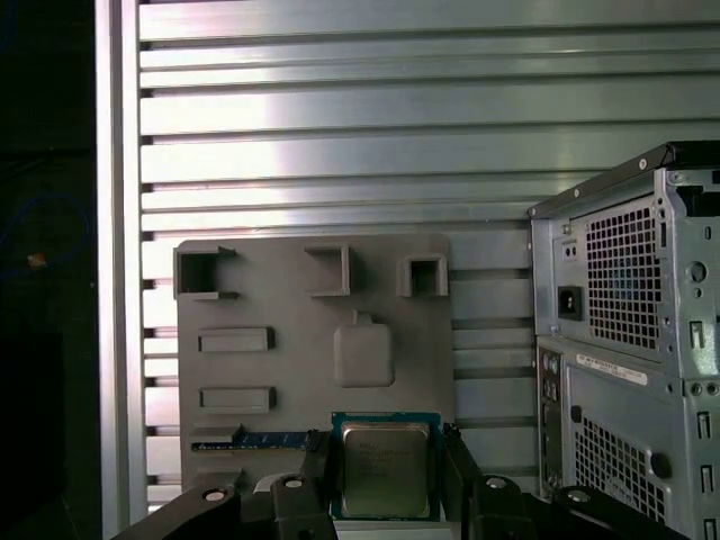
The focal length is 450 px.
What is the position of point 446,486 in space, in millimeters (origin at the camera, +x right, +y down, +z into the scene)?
(26, 64, 135)

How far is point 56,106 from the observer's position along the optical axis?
1.219 m

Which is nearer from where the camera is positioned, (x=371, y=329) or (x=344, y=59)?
(x=371, y=329)

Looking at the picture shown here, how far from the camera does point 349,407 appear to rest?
0.352 metres

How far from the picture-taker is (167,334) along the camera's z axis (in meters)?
0.363

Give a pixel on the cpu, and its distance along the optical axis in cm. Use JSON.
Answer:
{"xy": [384, 468], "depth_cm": 14.8}

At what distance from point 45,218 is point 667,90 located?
1413mm

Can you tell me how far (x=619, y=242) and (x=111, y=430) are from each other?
1.303 feet

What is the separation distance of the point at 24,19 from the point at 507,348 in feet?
5.129

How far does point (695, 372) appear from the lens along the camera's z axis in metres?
0.186

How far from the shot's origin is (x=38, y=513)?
3.889ft

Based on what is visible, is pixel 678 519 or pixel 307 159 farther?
pixel 307 159

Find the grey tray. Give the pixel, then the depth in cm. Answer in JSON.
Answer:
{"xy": [281, 381], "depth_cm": 35.3}

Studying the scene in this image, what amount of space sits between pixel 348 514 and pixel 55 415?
136.4cm

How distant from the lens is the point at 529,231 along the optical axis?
35.9 cm

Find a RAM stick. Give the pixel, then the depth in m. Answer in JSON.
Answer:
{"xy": [253, 442], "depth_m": 0.334}

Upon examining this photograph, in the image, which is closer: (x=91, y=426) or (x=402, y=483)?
(x=402, y=483)

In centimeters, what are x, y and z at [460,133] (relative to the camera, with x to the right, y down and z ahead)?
(8.2, -11.6, 36.3)

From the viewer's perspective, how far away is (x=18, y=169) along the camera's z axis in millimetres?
1179

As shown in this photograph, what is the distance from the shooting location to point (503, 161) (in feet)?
1.186
